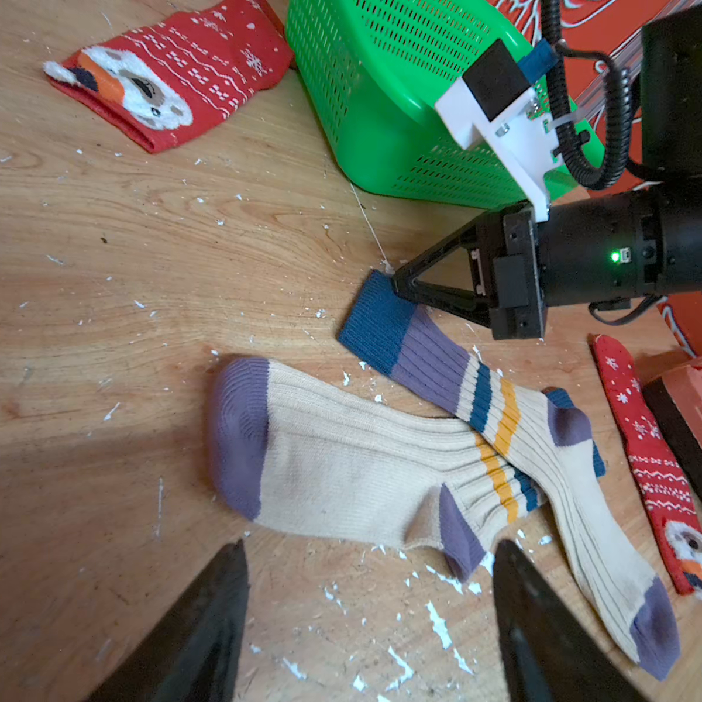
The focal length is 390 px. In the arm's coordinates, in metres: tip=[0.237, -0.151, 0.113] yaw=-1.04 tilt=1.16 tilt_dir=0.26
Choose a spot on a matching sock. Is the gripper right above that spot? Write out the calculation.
Matching sock: at (329, 466)
Where the gripper would land: (243, 593)
Gap right in the image ~ 0.033 m
Gap up in the image ~ 0.052 m
Image right, in the arm's axes = (cos(yaw), sin(yaw)) = (cos(-1.04), sin(-1.04)) = (0.506, -0.862)
Image up, in the arm's axes = (-sin(yaw), cos(yaw)) = (0.862, 0.506)
Move = gap right * image right + gap up * image up = 0.033 * (0.506, -0.862) + 0.052 * (0.862, 0.506) = (0.062, -0.002) m
Target = tip + move = (0.237, -0.151) + (0.062, -0.002) = (0.299, -0.153) m
Distance to move = sqrt(0.062**2 + (-0.002)**2) = 0.062 m
Lined up (within 0.02 m)? 0.062 >= 0.02, so no
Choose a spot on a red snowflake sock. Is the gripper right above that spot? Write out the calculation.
Red snowflake sock: at (664, 486)
Where the gripper would land: (243, 593)
Gap right in the image ~ 0.379 m
Gap up in the image ~ 0.090 m
Image right, in the arm's axes = (cos(yaw), sin(yaw)) = (cos(-1.04), sin(-1.04)) = (0.506, -0.862)
Image up, in the arm's axes = (-sin(yaw), cos(yaw)) = (0.862, 0.506)
Move = gap right * image right + gap up * image up = 0.379 * (0.506, -0.862) + 0.090 * (0.862, 0.506) = (0.269, -0.281) m
Target = tip + move = (0.237, -0.151) + (0.269, -0.281) = (0.506, -0.432) m
Distance to move = sqrt(0.269**2 + (-0.281)**2) = 0.389 m
Lined up (within 0.02 m)? 0.389 >= 0.02, so no
